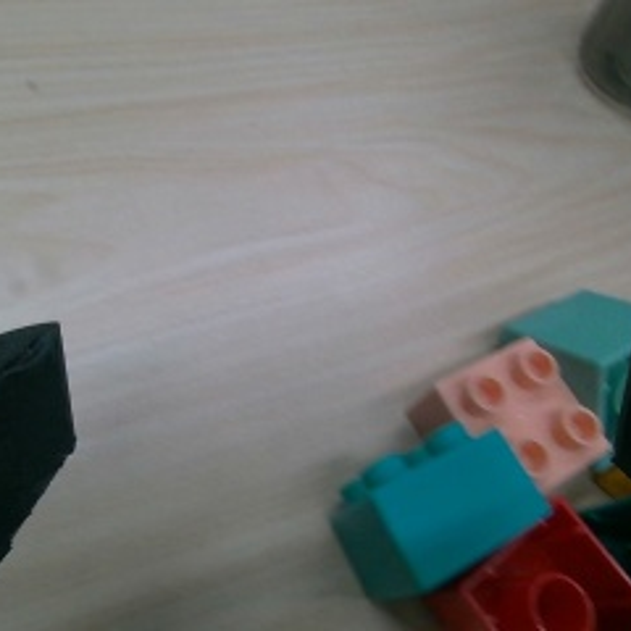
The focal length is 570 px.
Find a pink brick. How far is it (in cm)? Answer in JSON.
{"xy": [516, 400], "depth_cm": 13.1}
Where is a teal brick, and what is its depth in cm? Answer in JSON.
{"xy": [440, 514], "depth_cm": 10.7}
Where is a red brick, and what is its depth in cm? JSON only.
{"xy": [542, 592], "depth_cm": 11.4}
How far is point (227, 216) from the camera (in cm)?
16.8
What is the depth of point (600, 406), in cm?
13.1
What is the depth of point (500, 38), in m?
0.236
